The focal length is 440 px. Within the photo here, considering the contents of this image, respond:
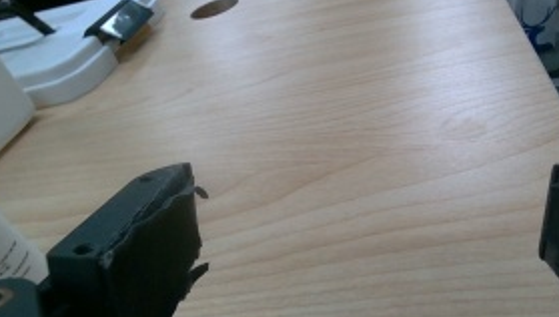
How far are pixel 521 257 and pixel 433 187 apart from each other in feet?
0.14

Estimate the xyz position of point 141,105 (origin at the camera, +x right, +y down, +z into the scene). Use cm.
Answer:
(-9.3, -3.6, 31.0)

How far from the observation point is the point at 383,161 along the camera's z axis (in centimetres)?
18.7

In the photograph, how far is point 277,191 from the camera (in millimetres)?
194

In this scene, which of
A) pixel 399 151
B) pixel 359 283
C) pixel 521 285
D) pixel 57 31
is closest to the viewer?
pixel 521 285

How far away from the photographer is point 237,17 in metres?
0.40

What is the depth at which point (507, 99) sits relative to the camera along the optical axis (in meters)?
0.19

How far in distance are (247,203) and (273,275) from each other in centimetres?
4.4

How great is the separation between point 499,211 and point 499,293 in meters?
0.03

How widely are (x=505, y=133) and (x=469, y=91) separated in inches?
1.52

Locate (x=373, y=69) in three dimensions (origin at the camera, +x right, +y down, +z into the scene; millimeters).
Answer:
(56, -52, 251)

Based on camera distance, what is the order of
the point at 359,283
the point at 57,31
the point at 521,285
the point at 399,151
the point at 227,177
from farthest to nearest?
1. the point at 57,31
2. the point at 227,177
3. the point at 399,151
4. the point at 359,283
5. the point at 521,285

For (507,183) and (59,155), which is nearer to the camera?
(507,183)

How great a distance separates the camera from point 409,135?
0.20 meters

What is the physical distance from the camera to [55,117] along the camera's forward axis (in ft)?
1.11

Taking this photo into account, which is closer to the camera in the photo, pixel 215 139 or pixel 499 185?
pixel 499 185

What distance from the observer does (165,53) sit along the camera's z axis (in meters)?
0.38

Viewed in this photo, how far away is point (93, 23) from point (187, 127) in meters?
0.18

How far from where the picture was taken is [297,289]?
151mm

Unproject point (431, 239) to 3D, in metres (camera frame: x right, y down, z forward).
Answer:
(0.054, 0.029, 0.148)

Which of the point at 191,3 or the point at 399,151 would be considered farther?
the point at 191,3

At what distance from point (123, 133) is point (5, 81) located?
0.10 m

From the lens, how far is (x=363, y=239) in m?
0.16
